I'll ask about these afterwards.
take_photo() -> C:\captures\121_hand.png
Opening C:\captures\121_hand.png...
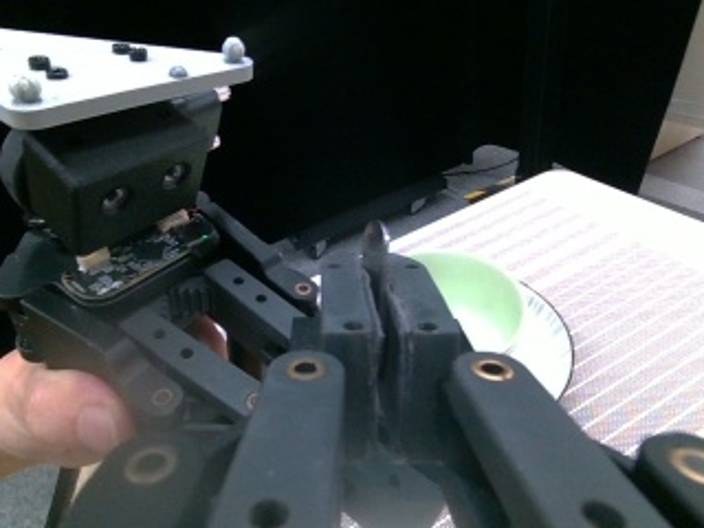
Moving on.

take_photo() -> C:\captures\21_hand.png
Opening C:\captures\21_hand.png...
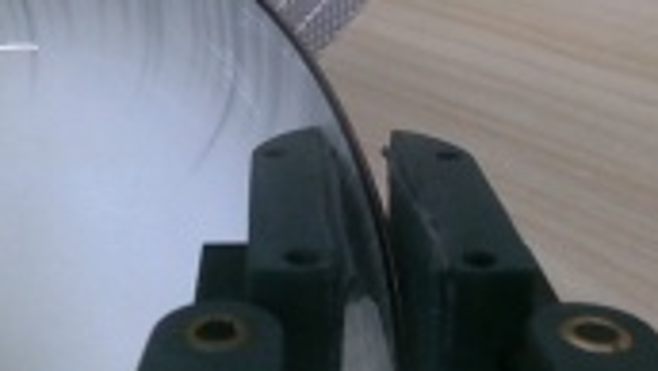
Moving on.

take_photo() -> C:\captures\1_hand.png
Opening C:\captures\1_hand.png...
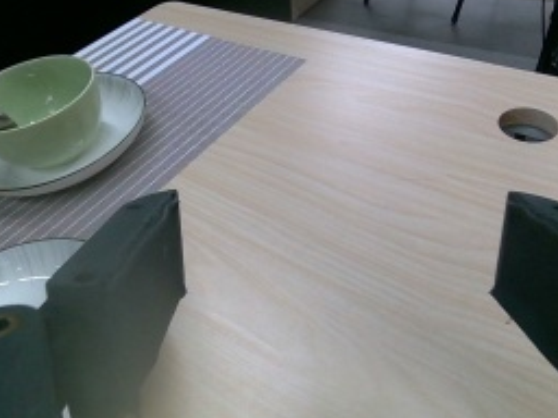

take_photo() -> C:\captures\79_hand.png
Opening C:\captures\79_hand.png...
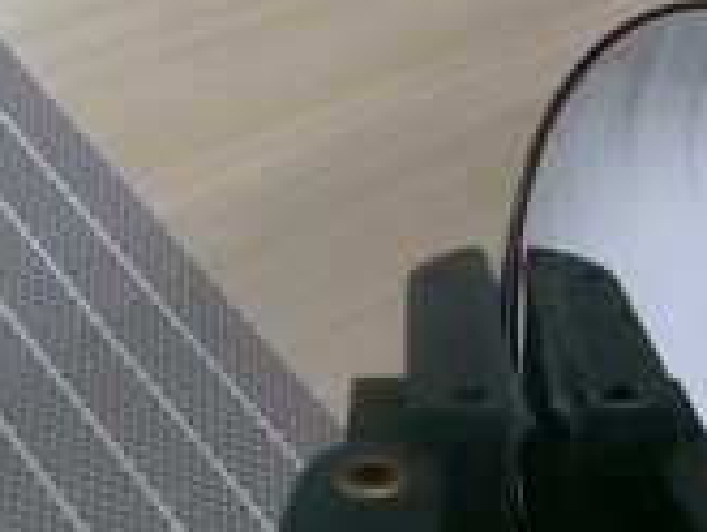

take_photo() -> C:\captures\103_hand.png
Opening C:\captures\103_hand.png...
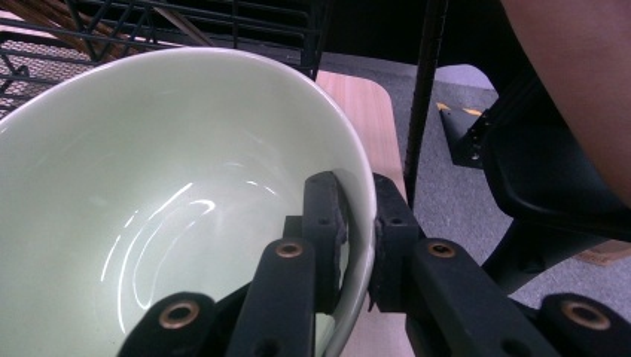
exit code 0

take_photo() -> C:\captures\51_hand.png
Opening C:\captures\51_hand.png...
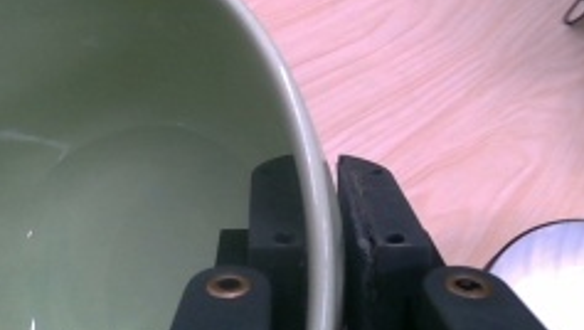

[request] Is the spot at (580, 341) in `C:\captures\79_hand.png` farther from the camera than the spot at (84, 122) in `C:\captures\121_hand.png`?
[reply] nope
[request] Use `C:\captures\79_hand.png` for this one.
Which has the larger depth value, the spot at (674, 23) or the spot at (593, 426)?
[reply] the spot at (674, 23)
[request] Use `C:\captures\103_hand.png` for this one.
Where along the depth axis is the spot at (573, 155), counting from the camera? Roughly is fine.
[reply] roughly 25 centimeters
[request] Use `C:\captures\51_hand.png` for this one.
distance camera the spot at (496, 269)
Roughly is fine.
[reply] roughly 23 centimeters
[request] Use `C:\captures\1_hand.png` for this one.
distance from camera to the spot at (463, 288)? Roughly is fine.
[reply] roughly 31 centimeters
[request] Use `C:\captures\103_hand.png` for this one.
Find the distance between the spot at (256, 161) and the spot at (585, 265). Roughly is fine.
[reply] roughly 125 centimeters
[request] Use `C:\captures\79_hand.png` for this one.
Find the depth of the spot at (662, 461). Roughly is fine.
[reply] roughly 7 centimeters
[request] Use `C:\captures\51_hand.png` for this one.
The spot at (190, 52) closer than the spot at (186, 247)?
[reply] yep
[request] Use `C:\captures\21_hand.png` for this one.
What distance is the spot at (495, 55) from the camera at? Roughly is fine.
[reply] roughly 21 centimeters
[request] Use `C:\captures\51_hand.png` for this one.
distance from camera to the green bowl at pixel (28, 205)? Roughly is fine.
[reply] roughly 15 centimeters
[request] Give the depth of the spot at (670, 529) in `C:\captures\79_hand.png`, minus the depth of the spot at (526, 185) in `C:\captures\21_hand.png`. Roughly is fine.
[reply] -12 centimeters
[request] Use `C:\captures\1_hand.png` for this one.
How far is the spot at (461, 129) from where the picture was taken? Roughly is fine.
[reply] roughly 41 centimeters
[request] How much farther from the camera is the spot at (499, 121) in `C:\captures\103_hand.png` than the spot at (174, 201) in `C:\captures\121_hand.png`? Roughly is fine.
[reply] 96 centimeters
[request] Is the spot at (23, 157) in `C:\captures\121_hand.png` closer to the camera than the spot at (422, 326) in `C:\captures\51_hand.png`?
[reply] nope
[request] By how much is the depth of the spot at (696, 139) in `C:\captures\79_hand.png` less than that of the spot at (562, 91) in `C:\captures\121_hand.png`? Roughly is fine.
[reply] 127 centimeters
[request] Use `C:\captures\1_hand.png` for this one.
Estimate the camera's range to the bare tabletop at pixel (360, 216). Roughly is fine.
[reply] roughly 36 centimeters
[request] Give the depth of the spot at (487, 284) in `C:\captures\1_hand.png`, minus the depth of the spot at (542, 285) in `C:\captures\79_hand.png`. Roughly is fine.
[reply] 21 centimeters
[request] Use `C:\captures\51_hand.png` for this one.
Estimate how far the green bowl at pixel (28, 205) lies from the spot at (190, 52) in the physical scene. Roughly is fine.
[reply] roughly 7 centimeters
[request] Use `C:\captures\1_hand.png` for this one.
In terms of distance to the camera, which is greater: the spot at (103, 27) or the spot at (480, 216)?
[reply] the spot at (103, 27)
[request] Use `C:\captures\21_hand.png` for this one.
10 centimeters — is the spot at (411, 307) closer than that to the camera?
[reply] yep
